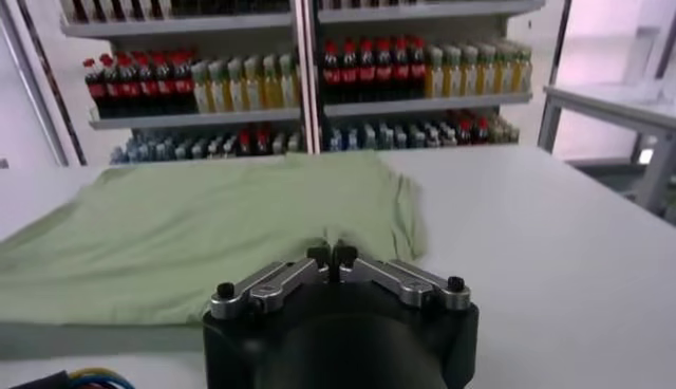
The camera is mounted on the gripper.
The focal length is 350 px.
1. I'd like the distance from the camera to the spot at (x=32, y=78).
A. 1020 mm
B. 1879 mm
B.
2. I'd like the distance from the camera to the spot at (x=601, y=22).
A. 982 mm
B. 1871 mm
B.
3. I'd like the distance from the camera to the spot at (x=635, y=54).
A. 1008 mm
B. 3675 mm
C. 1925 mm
C.
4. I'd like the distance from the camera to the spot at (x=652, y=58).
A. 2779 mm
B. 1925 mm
B.
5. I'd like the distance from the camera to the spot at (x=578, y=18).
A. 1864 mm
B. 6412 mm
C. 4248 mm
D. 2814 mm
A.
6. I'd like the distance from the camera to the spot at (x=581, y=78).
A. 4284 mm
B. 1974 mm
B.
